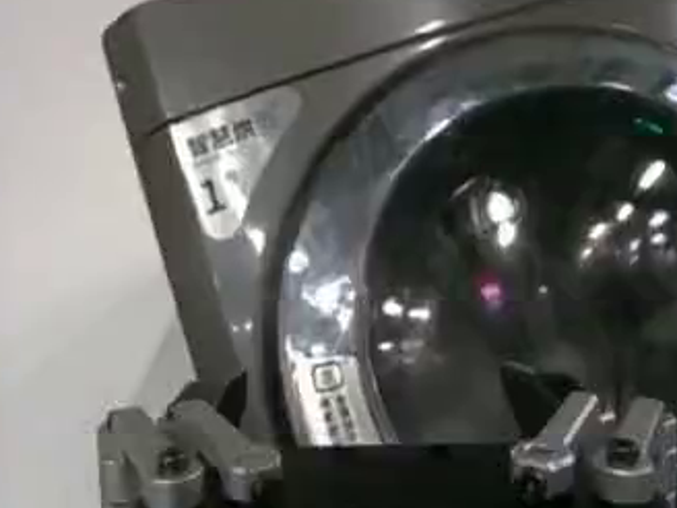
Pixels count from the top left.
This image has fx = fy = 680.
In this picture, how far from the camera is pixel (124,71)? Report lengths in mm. 676
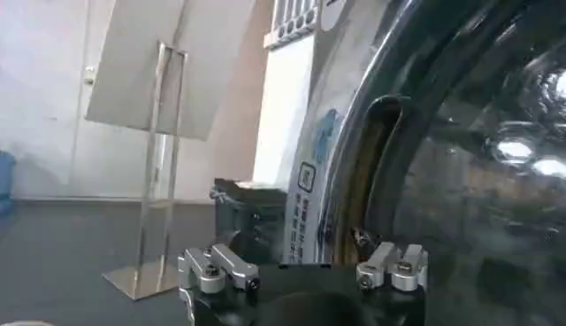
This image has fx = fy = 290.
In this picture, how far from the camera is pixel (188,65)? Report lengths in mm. 1309
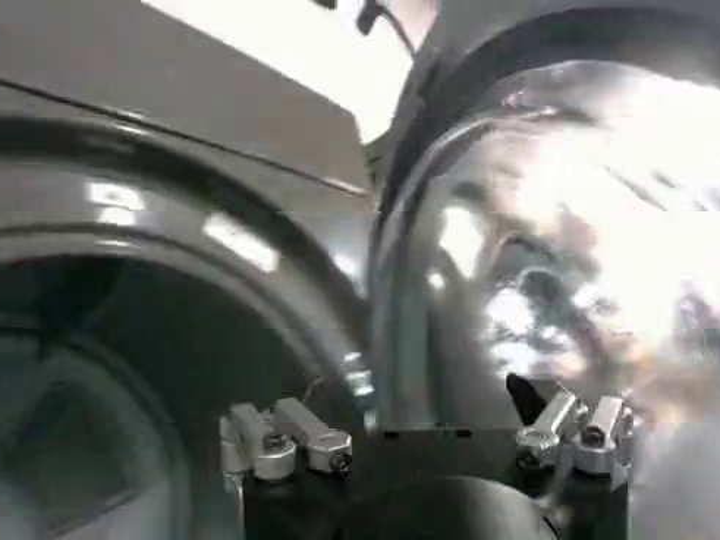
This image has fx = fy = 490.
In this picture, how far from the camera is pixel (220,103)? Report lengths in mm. 500
